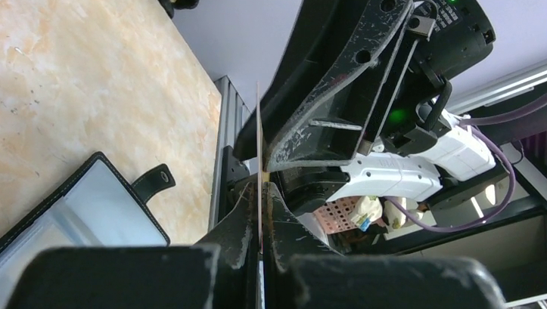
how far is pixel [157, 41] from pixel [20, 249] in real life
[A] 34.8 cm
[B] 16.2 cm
A
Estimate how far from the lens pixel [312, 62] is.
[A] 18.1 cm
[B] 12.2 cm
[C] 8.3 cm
A
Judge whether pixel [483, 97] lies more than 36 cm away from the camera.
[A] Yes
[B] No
A
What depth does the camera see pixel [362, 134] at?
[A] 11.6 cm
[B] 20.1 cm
B
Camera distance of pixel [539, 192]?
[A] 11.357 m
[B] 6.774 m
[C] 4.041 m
C
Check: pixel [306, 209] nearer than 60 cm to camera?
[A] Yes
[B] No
A
